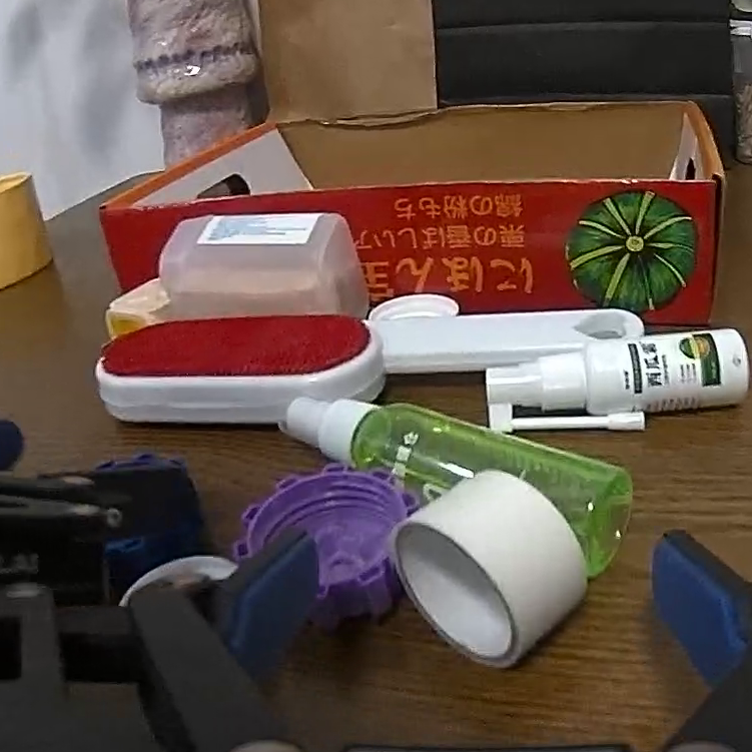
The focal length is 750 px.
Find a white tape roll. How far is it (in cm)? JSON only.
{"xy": [488, 560], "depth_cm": 16.2}
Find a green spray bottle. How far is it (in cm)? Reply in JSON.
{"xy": [433, 451], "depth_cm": 22.1}
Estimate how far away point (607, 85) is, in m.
0.589
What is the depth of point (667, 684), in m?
0.172
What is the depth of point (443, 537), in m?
0.178
